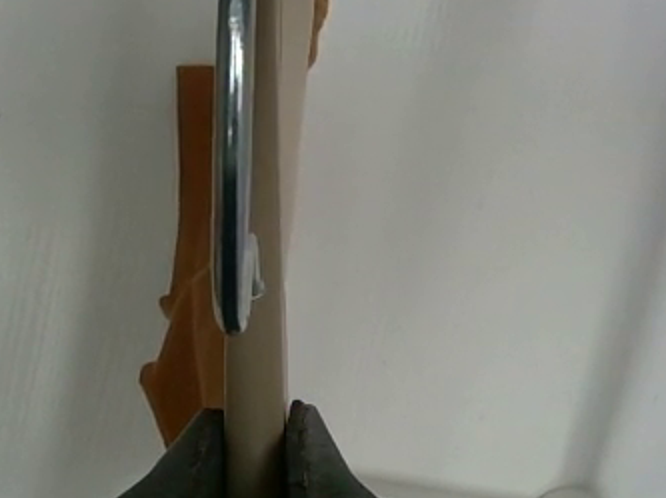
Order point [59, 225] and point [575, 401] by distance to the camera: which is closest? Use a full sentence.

Between point [59, 225] and point [575, 401], the one closer to the camera is point [59, 225].

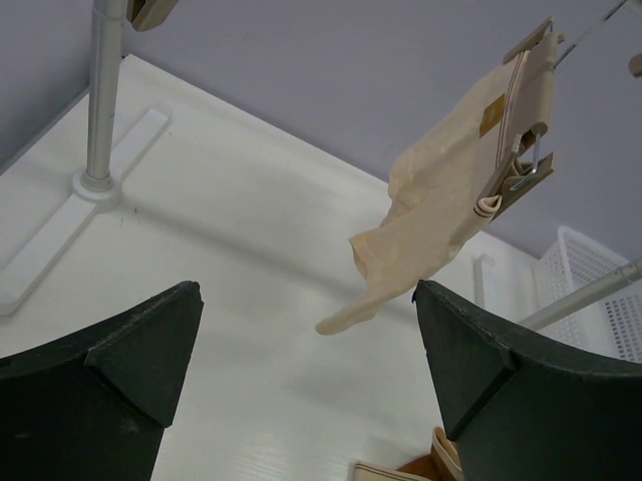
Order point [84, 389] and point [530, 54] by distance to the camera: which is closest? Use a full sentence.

Between point [84, 389] and point [530, 54], the one closer to the camera is point [84, 389].

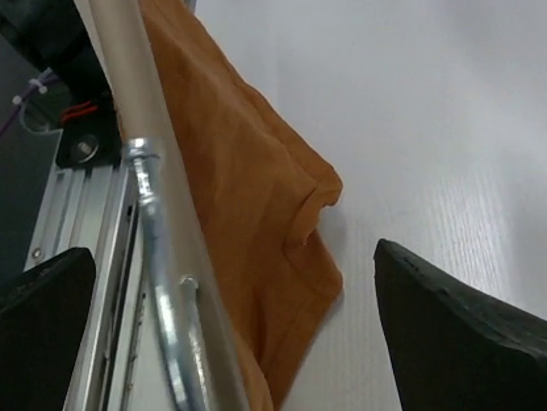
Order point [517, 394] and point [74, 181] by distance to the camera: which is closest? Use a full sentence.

Between point [517, 394] and point [74, 181], the one closer to the camera is point [517, 394].

